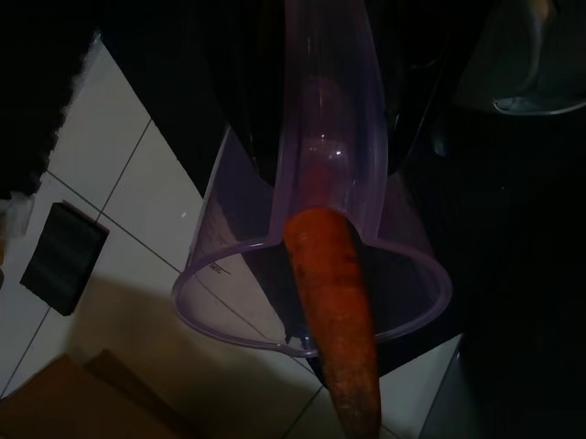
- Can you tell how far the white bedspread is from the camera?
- I'd need a view that shows the white bedspread, and this one doesn't.
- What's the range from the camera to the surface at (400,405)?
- Approximately 70.3 cm
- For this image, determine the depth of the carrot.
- Approximately 10.3 cm
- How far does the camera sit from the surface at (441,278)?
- Approximately 13.7 cm
